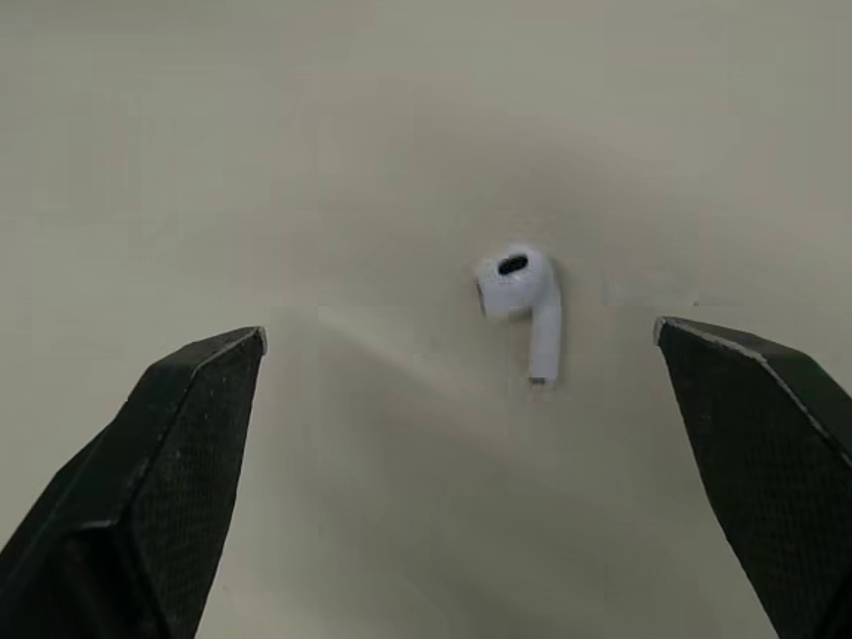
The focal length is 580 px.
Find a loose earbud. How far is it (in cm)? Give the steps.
Location: (521, 296)
Edge pixels: (485, 314), (561, 314)
Span in the image = 561 − 485 = 76 px
True span ≈ 1.7 cm
Distance from the camera = focal length × true span ÷ span in the image = 580 × 1.7 ÷ 76 = 13.0 cm
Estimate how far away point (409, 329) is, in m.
0.132
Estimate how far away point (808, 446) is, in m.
0.064
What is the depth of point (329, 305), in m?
0.133
